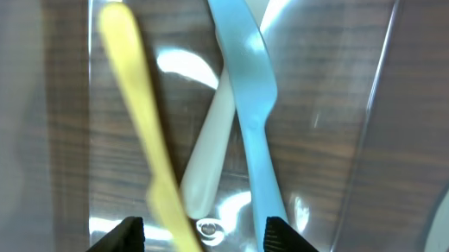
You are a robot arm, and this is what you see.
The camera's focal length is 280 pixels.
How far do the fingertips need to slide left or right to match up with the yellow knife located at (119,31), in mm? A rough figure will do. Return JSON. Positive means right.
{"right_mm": -41}

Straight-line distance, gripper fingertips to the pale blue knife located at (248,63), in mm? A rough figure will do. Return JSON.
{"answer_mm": 74}

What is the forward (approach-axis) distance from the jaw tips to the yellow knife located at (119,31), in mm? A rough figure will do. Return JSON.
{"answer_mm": 80}

